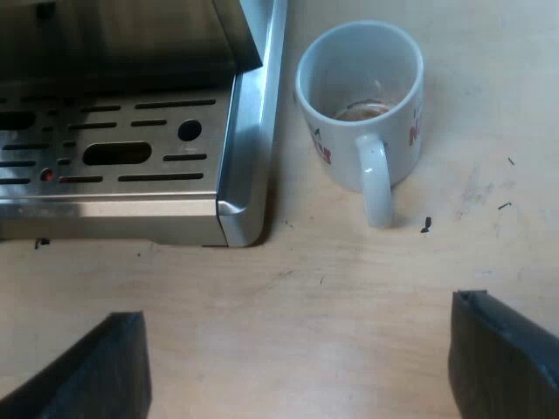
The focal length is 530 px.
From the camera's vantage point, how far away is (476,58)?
1.458 ft

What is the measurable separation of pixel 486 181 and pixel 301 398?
0.207 meters

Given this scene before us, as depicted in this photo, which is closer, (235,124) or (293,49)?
(235,124)

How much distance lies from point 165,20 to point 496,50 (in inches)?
10.47

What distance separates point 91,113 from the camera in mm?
431

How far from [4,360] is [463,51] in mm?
446

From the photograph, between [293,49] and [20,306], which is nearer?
[20,306]

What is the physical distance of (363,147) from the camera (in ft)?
1.107

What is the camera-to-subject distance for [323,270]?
0.396 metres

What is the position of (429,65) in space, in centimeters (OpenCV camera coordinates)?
(11.9, -13.0, 45.1)

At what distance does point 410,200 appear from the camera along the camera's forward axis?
15.93 inches

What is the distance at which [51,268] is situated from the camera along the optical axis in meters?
0.444

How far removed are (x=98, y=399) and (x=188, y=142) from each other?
32.7 centimetres

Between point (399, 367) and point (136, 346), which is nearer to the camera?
point (136, 346)

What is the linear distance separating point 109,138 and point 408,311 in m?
0.260

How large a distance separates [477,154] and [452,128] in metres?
0.030

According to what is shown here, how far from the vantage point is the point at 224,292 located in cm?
40.4

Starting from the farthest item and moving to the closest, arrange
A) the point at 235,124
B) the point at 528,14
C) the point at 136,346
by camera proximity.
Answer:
the point at 528,14
the point at 235,124
the point at 136,346

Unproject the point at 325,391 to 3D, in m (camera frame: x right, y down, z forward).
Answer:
(0.025, 0.116, 0.360)

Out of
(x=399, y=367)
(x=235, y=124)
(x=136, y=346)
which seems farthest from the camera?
(x=235, y=124)

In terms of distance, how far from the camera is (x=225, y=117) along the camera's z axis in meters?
0.402

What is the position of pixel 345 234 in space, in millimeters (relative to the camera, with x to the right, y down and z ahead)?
(44, 12, 404)

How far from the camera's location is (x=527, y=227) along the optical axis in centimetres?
37.8
